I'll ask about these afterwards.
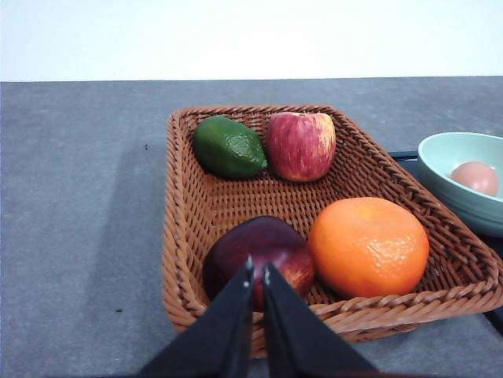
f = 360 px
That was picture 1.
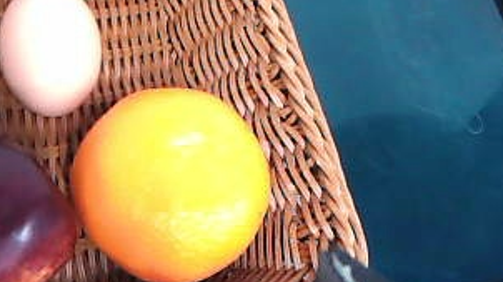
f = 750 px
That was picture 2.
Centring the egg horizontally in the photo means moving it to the right.
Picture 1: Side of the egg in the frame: right.
